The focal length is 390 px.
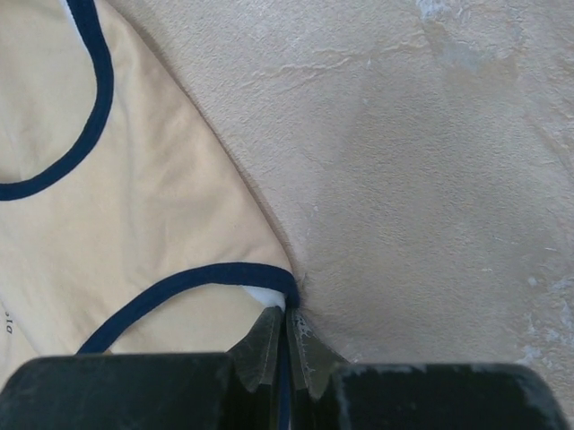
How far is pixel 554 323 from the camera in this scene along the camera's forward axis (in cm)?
13.2

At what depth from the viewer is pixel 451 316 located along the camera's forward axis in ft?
0.458

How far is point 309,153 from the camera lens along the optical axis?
0.459ft

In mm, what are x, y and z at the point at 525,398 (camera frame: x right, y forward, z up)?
(19, 31, -15)

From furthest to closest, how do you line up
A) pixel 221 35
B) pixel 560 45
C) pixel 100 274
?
pixel 100 274, pixel 221 35, pixel 560 45

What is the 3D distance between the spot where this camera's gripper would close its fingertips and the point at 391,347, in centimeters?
4.3

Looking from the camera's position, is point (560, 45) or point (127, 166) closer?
point (560, 45)

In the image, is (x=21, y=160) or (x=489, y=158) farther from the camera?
(x=21, y=160)

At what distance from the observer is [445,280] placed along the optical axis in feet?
0.451

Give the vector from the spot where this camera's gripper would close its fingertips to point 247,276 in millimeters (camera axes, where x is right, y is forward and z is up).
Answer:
(-14, 4, 14)

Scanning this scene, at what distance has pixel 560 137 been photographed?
0.121 m

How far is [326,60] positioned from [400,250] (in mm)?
71

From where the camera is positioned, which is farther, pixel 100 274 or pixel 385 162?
pixel 100 274

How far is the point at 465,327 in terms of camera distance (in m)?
0.139

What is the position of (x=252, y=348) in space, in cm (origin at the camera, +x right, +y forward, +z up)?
(-0.8, 9.4, -3.3)

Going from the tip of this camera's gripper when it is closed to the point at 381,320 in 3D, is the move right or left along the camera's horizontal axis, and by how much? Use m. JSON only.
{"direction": "right", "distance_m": 0.037}

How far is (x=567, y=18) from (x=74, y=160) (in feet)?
0.590

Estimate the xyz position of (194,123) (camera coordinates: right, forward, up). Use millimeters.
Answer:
(-34, 145, 34)

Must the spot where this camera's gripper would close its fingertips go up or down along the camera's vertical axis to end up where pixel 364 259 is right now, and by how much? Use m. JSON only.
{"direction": "up", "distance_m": 0.022}

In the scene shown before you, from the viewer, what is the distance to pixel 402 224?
0.137 metres

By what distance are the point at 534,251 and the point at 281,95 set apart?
10.2cm

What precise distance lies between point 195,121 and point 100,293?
0.086 m

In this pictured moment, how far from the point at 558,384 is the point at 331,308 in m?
0.084

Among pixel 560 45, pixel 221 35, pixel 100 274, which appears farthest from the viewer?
pixel 100 274

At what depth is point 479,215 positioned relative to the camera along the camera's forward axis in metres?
0.131

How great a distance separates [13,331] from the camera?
0.183 meters
